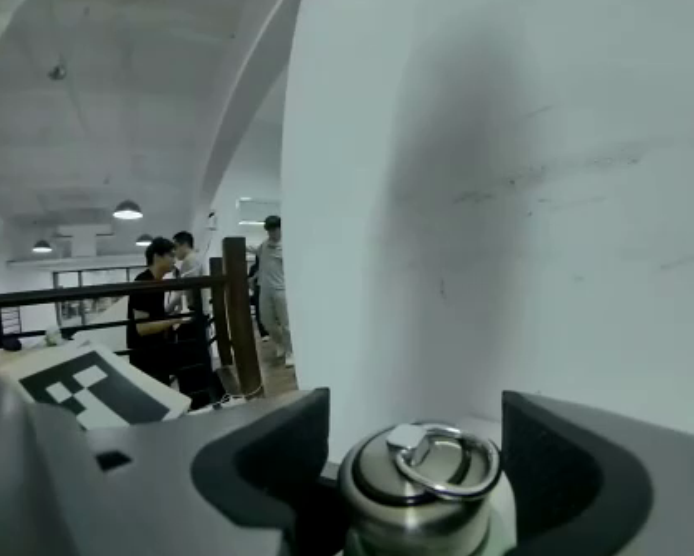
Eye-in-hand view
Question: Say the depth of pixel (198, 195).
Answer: 337.2 cm

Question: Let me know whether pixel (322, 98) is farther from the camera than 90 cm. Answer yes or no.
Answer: no

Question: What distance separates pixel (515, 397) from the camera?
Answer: 7.0 cm

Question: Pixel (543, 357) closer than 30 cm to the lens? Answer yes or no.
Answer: yes

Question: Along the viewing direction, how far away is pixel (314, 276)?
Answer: 59.8 cm

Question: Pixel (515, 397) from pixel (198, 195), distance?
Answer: 413.2 cm

